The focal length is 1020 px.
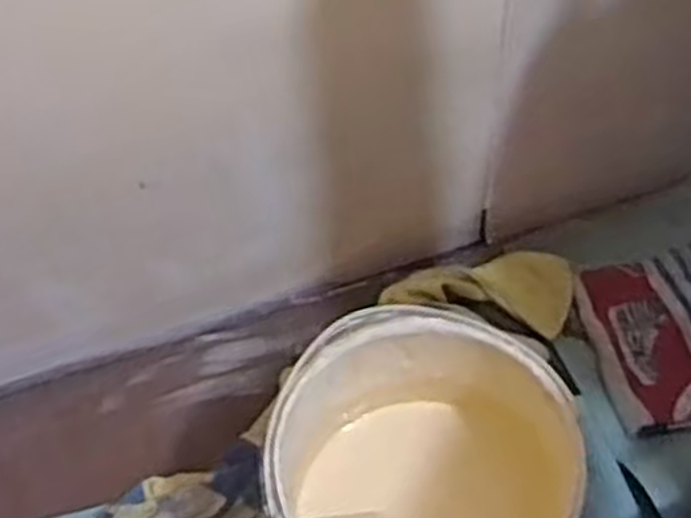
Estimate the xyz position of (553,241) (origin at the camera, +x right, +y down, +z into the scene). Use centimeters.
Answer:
(19.0, -1.6, 93.0)

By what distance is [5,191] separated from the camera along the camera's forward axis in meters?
0.677

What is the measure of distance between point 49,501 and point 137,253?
0.699ft

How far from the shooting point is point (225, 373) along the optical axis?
82.1 cm

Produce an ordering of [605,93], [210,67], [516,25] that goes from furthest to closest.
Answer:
[605,93] → [516,25] → [210,67]

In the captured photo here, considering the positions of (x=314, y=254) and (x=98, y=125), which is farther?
(x=314, y=254)

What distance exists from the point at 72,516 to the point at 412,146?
1.218 ft

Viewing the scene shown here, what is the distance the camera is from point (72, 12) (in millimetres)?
583

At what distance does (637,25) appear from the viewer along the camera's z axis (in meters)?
0.856

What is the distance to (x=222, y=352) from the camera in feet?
2.742

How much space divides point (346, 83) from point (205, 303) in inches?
9.47

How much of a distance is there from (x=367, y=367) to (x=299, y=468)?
0.078 metres

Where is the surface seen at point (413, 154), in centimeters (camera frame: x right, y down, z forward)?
(5.1, -7.7, 75.9)

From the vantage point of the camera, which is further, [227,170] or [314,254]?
[314,254]

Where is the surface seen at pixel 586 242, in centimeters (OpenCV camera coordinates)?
(21.6, -1.5, 91.3)

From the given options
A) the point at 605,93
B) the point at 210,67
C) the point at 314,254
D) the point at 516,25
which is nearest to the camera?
the point at 210,67

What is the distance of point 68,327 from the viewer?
793 millimetres

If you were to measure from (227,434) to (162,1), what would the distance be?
0.343m

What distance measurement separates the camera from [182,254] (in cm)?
77.4

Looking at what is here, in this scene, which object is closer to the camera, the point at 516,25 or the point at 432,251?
the point at 516,25

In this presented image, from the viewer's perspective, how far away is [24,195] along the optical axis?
0.687 m

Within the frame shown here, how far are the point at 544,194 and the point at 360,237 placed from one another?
214mm

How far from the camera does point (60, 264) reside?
0.744 m
